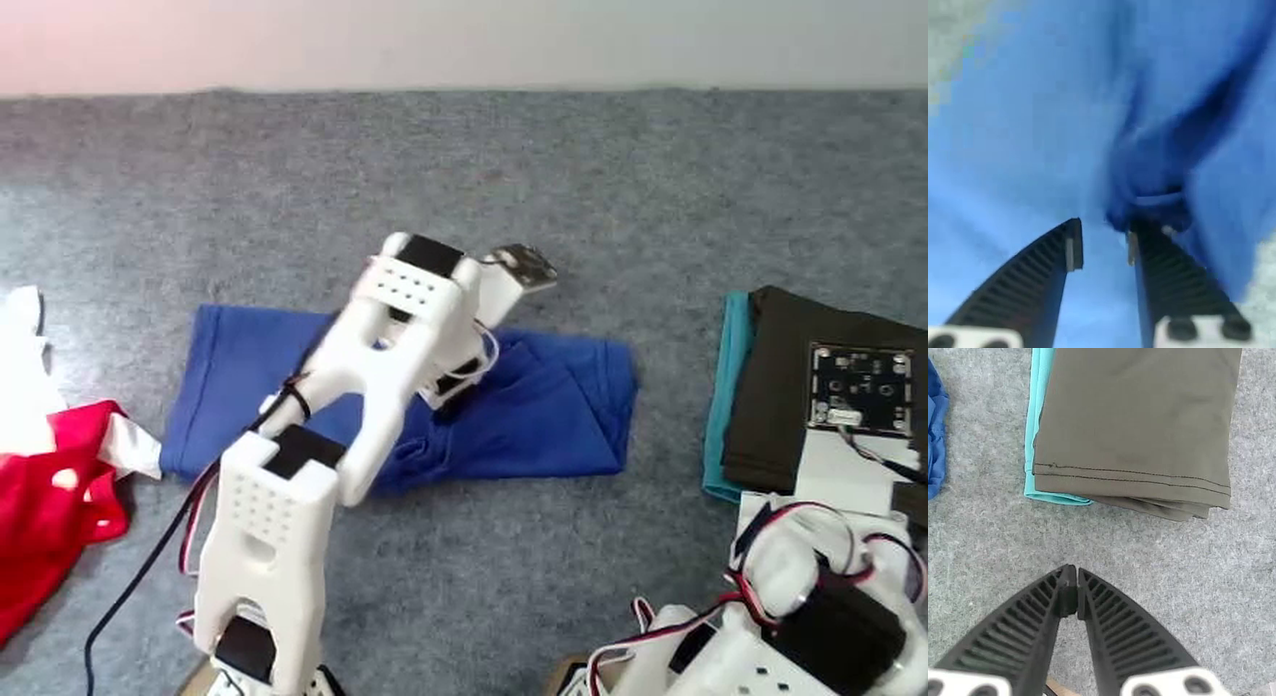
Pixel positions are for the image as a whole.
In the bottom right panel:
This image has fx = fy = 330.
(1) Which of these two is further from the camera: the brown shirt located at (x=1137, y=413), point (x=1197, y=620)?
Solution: Point (x=1197, y=620) is the farther one.
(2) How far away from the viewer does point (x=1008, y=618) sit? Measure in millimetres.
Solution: It's 96 millimetres away.
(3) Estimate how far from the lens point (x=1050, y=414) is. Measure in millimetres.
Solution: Looks like 224 millimetres.
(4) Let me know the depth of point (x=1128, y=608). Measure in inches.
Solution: Point (x=1128, y=608) sits about 4.1 inches away.
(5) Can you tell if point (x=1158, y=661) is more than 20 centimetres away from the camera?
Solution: Nope.
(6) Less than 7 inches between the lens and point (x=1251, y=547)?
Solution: Nope.
